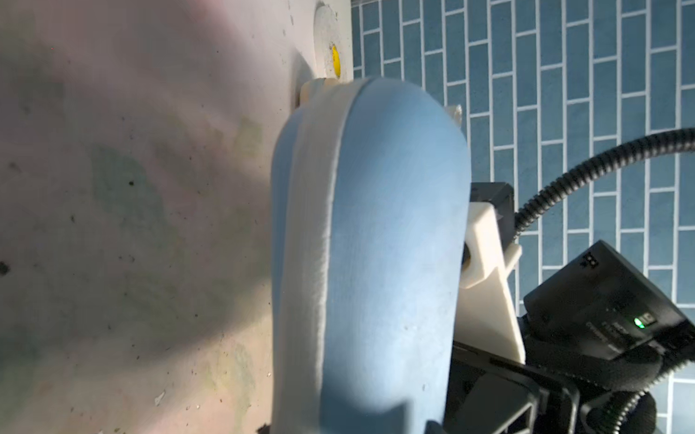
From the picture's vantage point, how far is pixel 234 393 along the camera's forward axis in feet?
0.682

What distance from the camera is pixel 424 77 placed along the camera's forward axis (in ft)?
2.115

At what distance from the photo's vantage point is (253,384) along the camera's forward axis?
0.230 m

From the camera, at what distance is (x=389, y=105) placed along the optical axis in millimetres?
76

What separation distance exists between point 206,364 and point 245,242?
82 millimetres

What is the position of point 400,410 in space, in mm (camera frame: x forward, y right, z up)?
(77, 14, -47)

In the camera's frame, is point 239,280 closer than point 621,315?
No

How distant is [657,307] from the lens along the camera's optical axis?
0.507ft

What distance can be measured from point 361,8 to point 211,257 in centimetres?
64.5

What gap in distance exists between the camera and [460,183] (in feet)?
0.291

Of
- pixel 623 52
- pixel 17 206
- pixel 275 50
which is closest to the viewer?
pixel 17 206

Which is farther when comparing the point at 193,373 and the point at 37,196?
the point at 193,373

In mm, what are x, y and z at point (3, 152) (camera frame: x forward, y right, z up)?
(108, -115, 20)

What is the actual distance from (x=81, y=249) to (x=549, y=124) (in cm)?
68.1

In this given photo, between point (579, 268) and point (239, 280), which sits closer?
point (579, 268)

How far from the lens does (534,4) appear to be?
1.957 ft

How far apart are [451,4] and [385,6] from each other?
128mm

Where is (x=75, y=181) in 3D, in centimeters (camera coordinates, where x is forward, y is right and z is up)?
(12.8, -10.8, 1.3)

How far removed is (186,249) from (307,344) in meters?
0.139

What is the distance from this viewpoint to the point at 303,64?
1.204 ft

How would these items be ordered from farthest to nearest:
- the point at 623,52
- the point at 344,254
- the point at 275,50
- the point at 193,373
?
the point at 623,52
the point at 275,50
the point at 193,373
the point at 344,254

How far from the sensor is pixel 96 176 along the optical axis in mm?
136

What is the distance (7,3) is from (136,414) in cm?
15.8
